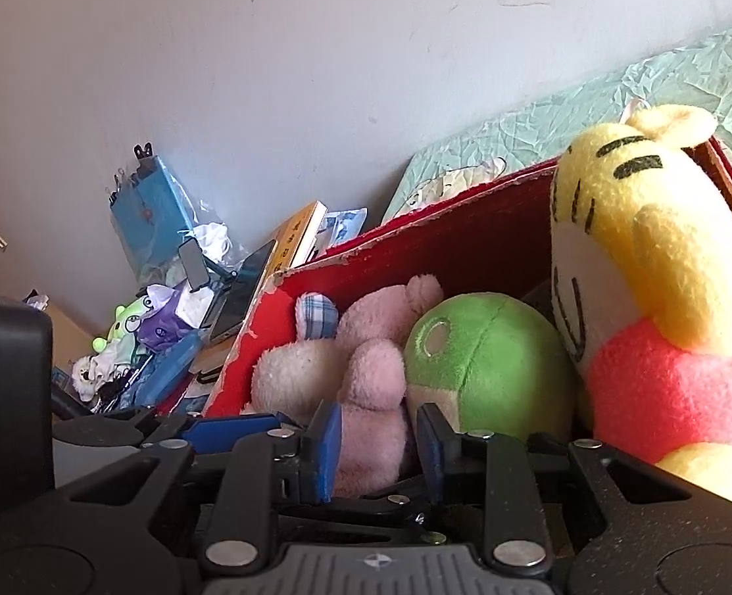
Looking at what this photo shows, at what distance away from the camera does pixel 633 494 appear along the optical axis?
2.86 inches

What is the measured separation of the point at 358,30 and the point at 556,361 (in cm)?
57.1

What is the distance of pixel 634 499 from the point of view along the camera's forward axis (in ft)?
0.237

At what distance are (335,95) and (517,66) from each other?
267 millimetres

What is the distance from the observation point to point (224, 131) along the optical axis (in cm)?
78.3

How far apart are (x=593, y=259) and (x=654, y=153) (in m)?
0.040

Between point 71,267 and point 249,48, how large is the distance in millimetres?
1008

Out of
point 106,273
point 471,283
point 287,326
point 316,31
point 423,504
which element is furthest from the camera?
point 106,273

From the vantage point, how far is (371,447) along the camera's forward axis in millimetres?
184

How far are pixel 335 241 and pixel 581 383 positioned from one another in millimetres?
529

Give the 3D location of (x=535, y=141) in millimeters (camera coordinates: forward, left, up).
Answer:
(519, -193, 178)

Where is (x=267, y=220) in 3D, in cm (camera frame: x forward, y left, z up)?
(91.0, 18.7, 14.5)

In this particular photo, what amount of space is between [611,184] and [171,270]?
2.911 feet

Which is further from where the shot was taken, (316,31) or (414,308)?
(316,31)

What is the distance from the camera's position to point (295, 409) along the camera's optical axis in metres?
0.267

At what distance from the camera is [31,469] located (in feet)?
0.267

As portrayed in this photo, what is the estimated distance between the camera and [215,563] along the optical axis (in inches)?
2.14

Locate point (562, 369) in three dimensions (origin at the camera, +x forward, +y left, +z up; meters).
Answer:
(0.180, -0.076, -0.028)

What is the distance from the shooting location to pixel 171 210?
85.9 centimetres

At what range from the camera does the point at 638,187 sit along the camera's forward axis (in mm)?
128

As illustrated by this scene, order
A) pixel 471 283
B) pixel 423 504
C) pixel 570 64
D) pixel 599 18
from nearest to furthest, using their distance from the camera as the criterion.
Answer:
pixel 423 504, pixel 471 283, pixel 599 18, pixel 570 64

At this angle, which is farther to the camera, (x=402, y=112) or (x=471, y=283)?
(x=402, y=112)

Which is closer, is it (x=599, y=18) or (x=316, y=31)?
(x=599, y=18)
